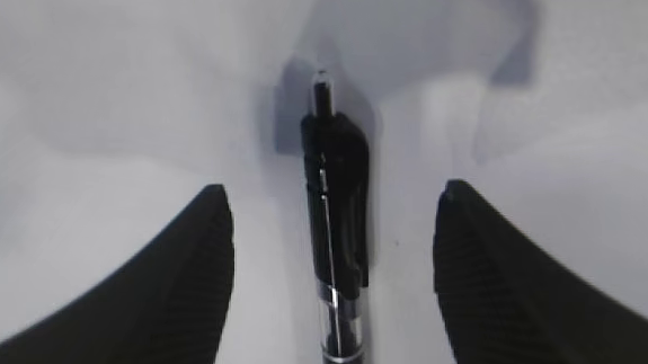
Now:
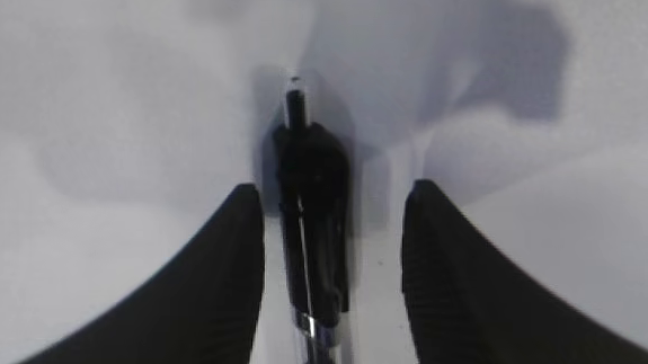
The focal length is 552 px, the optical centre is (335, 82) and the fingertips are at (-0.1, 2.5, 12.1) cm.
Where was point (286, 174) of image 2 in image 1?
[313, 157]
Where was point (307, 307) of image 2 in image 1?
[330, 280]
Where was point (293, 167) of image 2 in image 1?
[319, 151]
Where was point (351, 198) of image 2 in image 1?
[371, 181]
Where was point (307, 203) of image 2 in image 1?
[331, 184]
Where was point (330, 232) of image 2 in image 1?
[352, 212]
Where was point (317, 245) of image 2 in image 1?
[340, 223]
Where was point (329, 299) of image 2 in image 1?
[351, 273]
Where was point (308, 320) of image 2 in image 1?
[331, 292]
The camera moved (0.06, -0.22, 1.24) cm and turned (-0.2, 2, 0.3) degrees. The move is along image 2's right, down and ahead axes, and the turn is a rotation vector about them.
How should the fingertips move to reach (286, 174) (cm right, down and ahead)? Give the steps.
Match in image 1: (313, 157)
Lens distortion: small
Corrected for the turn = (313, 157) rotated by (0.2, -2, -0.3) degrees = (294, 155)
Disparity in y = 155 - 174 = -19 px
Pixels from centre = 155 - 82 = 73 px
Depth = (focal length · move down - pixels from centre · move ahead) / disparity = (552 · (-0.22) - 73 · 1.24) / (-19) = (-121.44 - 90.52) / (-19) = -211.96 / (-19) = 11.2 cm
Right of the camera = (x - centre x) · depth / focal length = (286 - 335) · 11.2 / 552 = -1.0 cm
Down from the camera = (y - centre y) · depth / focal length = (174 - 82) · 11.2 / 552 = 1.9 cm
From the fingertips = (right, down, depth) - fingertips = (-1.0, 1.9, 11.2) - (-0.1, 2.5, 12.1) = (-0.9, -0.6, -0.9) cm
Between the fingers? maybe
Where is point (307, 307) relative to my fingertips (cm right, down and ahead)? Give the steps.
Match in image 1: (330, 280)
Lens distortion: small
Corrected for the turn = (330, 280) rotated by (0.2, -2, -0.3) degrees = (312, 278)
Disparity in y = 278 - 307 = -29 px
Pixels from centre = 278 - 82 = 196 px
Depth = (focal length · move down - pixels from centre · move ahead) / disparity = (552 · (-0.22) - 196 · 1.24) / (-29) = (-121.44 - 243.04) / (-29) = -364.48 / (-29) = 12.6 cm
Right of the camera = (x - centre x) · depth / focal length = (307 - 335) · 12.6 / 552 = -0.6 cm
Down from the camera = (y - centre y) · depth / focal length = (307 - 82) · 12.6 / 552 = 5.1 cm
From the fingertips = (right, down, depth) - fingertips = (-0.6, 5.1, 12.6) - (-0.1, 2.5, 12.1) = (-0.5, 2.6, 0.5) cm
Between the fingers? no
